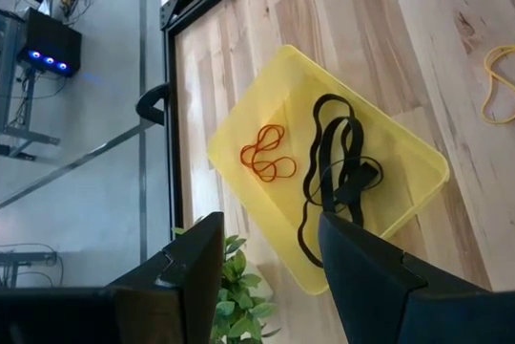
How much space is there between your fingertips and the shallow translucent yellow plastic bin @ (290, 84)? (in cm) 36.2 cm
